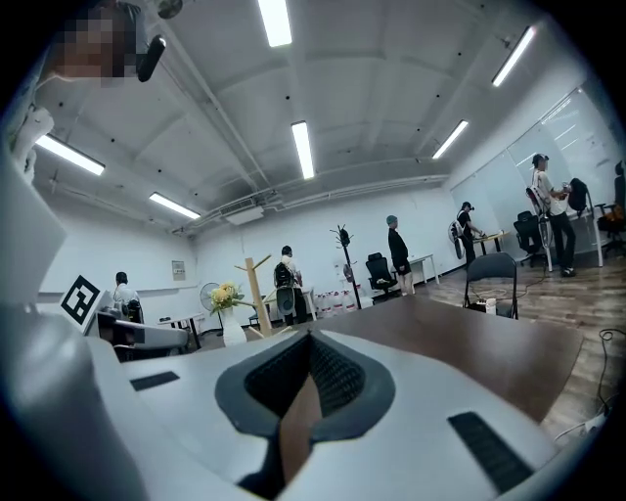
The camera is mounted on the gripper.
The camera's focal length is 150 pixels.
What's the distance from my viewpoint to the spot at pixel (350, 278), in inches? 85.8
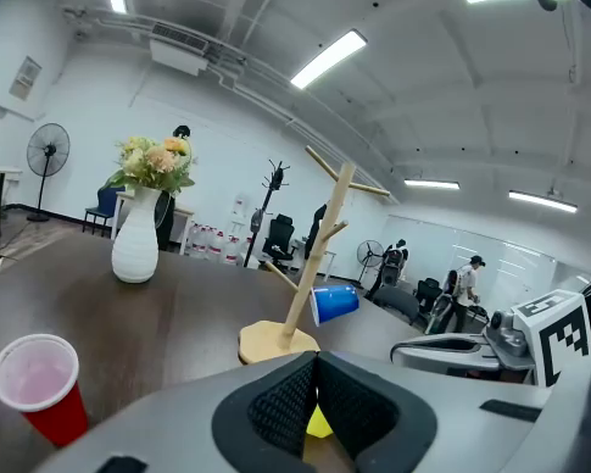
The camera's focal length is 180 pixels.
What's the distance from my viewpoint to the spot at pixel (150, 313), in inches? 9.8
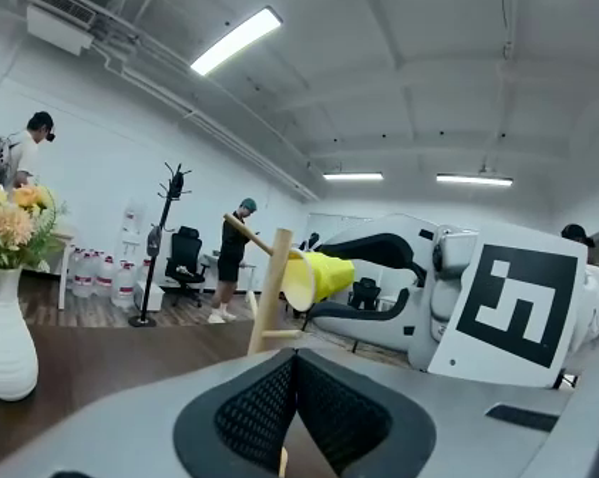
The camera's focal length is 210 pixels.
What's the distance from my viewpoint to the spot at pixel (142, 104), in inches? 88.5
